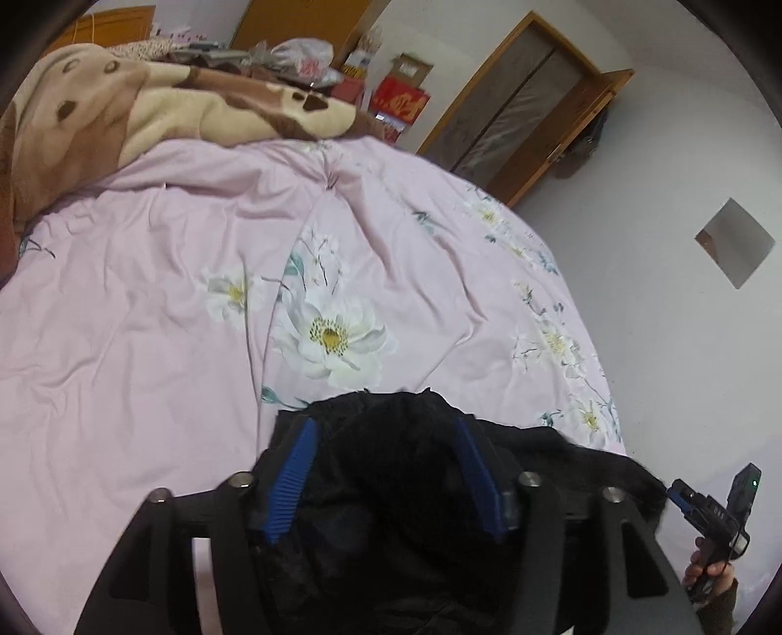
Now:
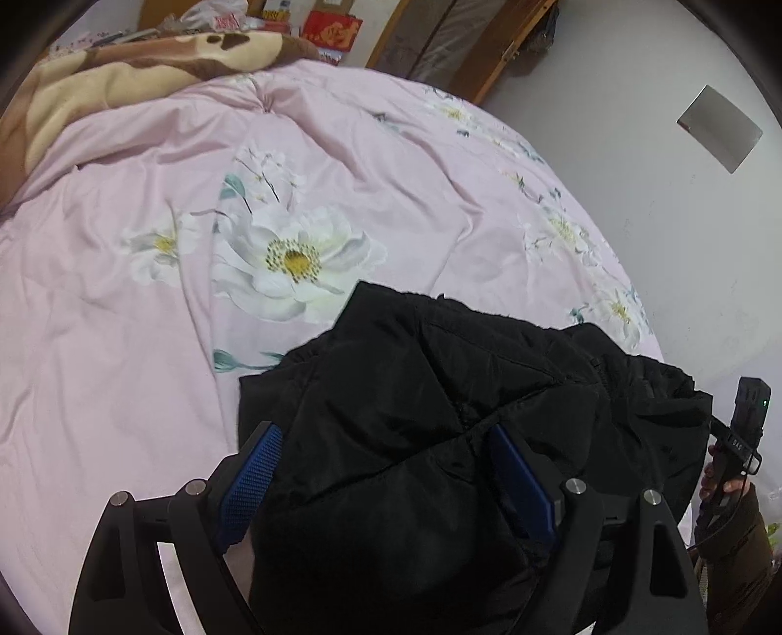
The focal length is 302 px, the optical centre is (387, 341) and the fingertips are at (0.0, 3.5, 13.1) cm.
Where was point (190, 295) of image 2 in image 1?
[252, 342]
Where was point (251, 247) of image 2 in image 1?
[301, 319]
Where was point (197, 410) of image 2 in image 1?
[240, 422]
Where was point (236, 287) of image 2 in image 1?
[287, 347]
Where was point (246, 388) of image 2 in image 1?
[281, 418]
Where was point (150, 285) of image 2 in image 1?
[220, 322]
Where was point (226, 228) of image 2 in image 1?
[287, 300]
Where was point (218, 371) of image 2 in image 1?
[263, 401]
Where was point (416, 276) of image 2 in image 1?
[415, 368]
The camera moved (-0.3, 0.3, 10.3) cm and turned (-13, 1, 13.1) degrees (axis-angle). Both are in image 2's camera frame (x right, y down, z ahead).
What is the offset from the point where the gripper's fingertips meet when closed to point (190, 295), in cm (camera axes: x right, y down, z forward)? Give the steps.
Match in image 1: (252, 342)
Lens distortion: too large to triangulate
Depth by eye ~ 20.2 cm
Right of the camera ~ -15.8 cm
Down from the camera ~ -3.7 cm
Offset = (right, down, depth) - fingertips = (-15.8, -3.7, 20.2) - (0.0, 3.5, 13.1) = (-15.8, -7.2, 7.1) cm
Would closing now pinch that exact spot? no
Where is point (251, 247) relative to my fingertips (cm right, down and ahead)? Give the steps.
Match in image 1: (301, 319)
Lens distortion: too large to triangulate
Depth by eye ~ 24.2 cm
Right of the camera ~ -12.2 cm
Down from the camera ~ -8.5 cm
Offset = (right, down, depth) - fingertips = (-12.2, -8.5, 24.2) - (0.0, 3.5, 13.1) = (-12.2, -12.0, 11.1) cm
Would closing now pinch that exact spot? no
